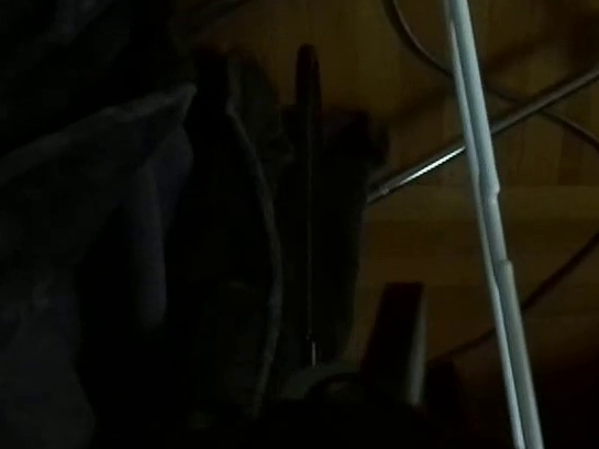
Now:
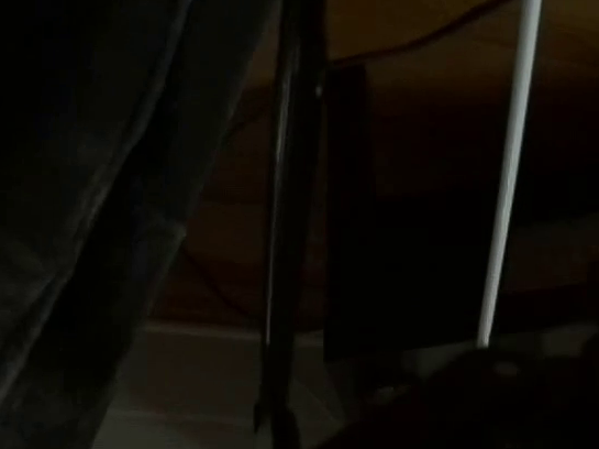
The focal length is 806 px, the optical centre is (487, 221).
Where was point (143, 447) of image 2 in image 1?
out of view
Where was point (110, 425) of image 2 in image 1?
out of view
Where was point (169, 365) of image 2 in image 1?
out of view
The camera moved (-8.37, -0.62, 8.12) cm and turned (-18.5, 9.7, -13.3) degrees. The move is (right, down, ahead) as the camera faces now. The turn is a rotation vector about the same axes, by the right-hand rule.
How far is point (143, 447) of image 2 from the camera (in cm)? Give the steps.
Match in image 1: out of view, so can't triangulate
Depth by eye ~ 122.5 cm
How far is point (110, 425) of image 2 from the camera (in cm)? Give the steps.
Match in image 1: out of view, so can't triangulate
Depth by eye ~ 123.0 cm
